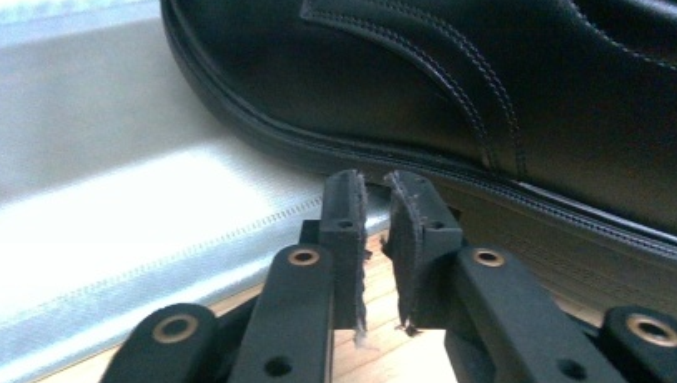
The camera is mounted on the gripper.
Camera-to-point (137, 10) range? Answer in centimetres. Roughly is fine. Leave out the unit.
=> 26
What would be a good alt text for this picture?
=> A black robotic gripper points toward a shiny black stitched item beside silvery material.
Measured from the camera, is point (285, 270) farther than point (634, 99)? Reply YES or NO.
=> NO
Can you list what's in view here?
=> Black gripper fingers, a black stitched leather-like item, silvery material, a light wooden surface
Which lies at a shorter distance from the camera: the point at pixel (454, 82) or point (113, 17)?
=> point at pixel (454, 82)
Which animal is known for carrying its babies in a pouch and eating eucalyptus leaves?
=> The koala carries its young in a pouch and eats eucalyptus leaves.
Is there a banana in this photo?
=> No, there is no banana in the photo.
